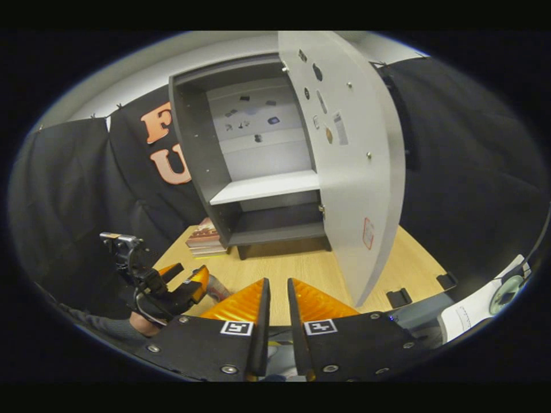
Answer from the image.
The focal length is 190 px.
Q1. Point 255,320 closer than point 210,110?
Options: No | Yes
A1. Yes

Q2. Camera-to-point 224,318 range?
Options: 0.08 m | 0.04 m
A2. 0.08 m

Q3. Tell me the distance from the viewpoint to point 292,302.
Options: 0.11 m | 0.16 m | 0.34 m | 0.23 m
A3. 0.11 m

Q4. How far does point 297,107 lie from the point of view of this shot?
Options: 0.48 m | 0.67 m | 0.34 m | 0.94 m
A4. 0.67 m

